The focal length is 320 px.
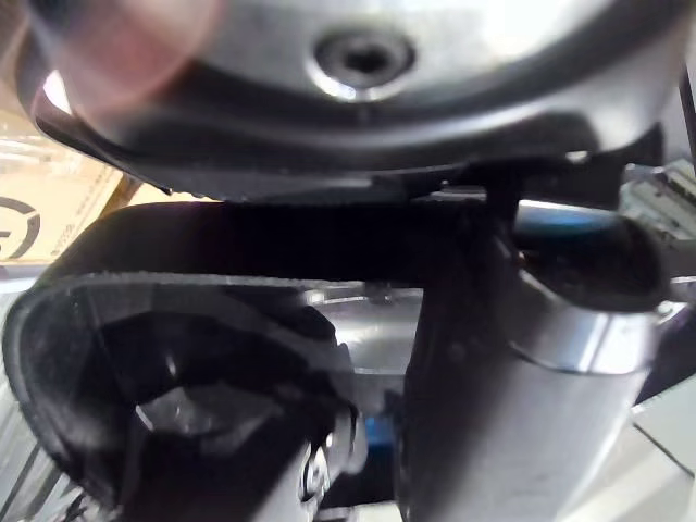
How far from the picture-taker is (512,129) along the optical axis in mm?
46

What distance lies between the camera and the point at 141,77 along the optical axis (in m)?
0.04

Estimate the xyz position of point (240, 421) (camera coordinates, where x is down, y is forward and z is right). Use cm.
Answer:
(4.9, 10.9, -4.1)

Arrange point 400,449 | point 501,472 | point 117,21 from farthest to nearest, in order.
point 400,449, point 501,472, point 117,21

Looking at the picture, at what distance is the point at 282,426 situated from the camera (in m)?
0.11

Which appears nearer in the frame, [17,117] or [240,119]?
[240,119]

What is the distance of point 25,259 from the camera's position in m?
0.35

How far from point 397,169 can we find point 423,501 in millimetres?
73

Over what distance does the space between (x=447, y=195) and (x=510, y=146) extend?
15 mm

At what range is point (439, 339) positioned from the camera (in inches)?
2.48

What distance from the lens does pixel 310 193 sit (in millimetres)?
60

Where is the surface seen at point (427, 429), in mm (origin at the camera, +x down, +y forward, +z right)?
(32, 69, 14)

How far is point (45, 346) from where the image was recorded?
0.09 m

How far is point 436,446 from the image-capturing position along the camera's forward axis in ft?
0.22

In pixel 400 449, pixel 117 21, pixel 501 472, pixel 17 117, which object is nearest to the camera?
pixel 117 21

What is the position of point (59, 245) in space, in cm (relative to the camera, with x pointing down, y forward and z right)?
(-3.9, 37.8, -35.9)

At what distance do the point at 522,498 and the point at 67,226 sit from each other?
0.50 meters

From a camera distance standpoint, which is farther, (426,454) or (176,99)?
(426,454)

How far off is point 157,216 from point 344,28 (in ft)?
0.20

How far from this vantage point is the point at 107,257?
68 mm

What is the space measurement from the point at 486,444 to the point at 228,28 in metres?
0.07

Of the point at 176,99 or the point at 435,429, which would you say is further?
the point at 435,429

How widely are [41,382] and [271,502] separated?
0.07 m
